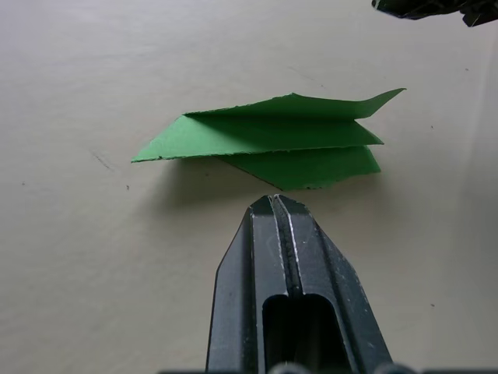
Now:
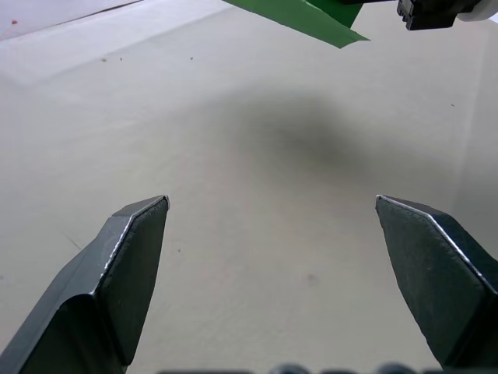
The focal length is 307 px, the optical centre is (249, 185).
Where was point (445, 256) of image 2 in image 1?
on the gripper
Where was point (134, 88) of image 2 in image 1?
[146, 19]
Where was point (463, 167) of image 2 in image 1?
[474, 126]
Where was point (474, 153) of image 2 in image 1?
[484, 115]
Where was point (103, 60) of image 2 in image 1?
out of view
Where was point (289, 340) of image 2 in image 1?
hidden
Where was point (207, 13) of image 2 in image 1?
out of view
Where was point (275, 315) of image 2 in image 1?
hidden
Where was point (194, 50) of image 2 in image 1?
out of view
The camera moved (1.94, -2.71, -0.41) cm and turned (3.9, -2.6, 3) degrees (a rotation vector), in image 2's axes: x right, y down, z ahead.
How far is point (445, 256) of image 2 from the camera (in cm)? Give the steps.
Same point in image 1: it moves with the camera, so can't triangulate
Depth by eye: about 6.8 cm
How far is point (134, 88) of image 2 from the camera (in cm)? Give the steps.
Same point in image 1: (146, 19)
Lens distortion: small
Without the rotation = (146, 19) rotated by (-3.9, 2.6, -3) degrees = (157, 52)
Disparity in y = 52 - 88 = -36 px
Pixels from centre = 52 - 185 = -133 px
Depth = (focal length * move down - pixels from centre * move ahead) / disparity = (307 * (-2.71) - (-133) * (-0.41)) / (-36) = (-831.97 - 54.53) / (-36) = -886.5 / (-36) = 24.6 cm
